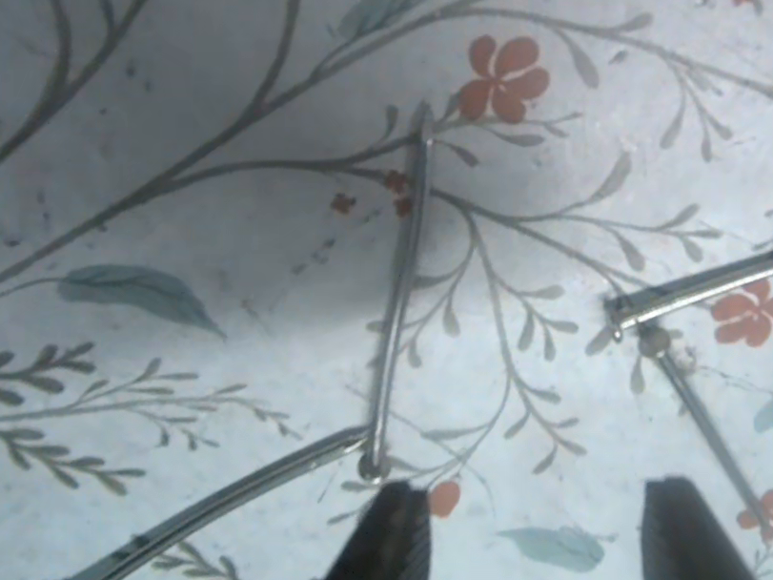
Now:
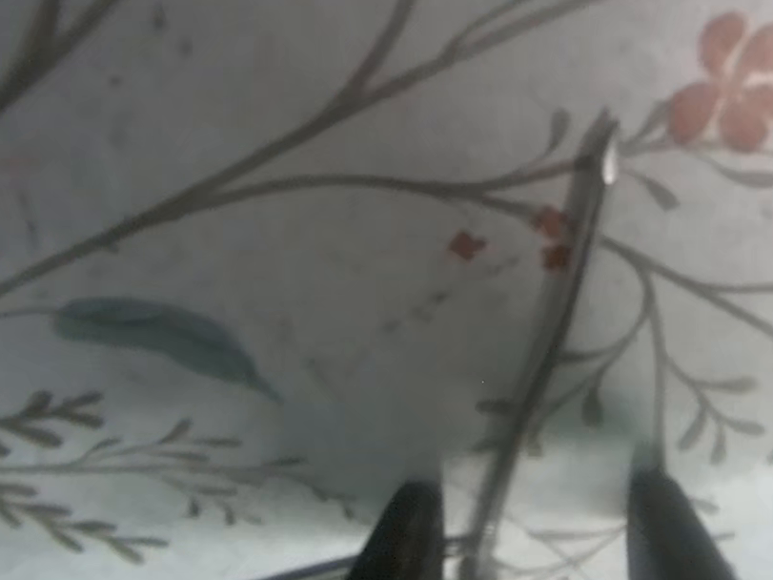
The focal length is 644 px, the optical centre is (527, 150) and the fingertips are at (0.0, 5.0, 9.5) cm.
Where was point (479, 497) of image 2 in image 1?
[370, 399]
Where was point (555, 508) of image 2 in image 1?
[438, 410]
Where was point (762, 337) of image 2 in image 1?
[558, 253]
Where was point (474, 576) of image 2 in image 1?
[372, 465]
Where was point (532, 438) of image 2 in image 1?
[410, 350]
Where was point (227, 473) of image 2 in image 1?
[188, 403]
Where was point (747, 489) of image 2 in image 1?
[577, 379]
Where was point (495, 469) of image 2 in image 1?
[379, 374]
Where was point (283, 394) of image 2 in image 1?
[226, 331]
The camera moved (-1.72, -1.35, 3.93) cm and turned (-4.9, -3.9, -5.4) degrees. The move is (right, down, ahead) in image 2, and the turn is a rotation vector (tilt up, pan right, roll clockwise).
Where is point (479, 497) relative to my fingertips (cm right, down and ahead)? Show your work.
Same point in image 1: (370, 399)
Lens distortion: small
Corrected for the turn = (370, 399) rotated by (4.9, 3.9, 5.4) degrees = (400, 321)
Disparity in y = 321 - 497 = -176 px
Pixels from centre = 321 - 150 = 171 px
Depth = (focal length × move down - pixels from centre × move ahead) / disparity = (644 × (-1.35) - 171 × 3.93) / (-176) = (-869.4 - 672.03) / (-176) = -1541.43 / (-176) = 8.8 cm
Right of the camera ≈ -0.7 cm
Down from the camera ≈ 4.4 cm
Offset = (right, down, depth) - fingertips = (-0.7, 4.4, 8.8) - (0.0, 5.0, 9.5) = (-0.7, -0.6, -0.7) cm
Between the fingers? yes
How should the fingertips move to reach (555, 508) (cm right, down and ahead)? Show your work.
Same point in image 1: (438, 410)
Lens distortion: small
Corrected for the turn = (438, 410) rotated by (4.9, 3.9, 5.4) degrees = (464, 339)
Disparity in y = 339 - 508 = -169 px
Pixels from centre = 339 - 150 = 189 px
Depth = (focal length × move down - pixels from centre × move ahead) / disparity = (644 × (-1.35) - 189 × 3.93) / (-169) = (-869.4 - 742.77) / (-169) = -1612.17 / (-169) = 9.5 cm
Right of the camera ≈ 0.4 cm
Down from the camera ≈ 5.0 cm
Offset = (right, down, depth) - fingertips = (0.4, 5.0, 9.5) - (0.0, 5.0, 9.5) = (0.4, 0.0, 0.0) cm
Between the fingers? yes
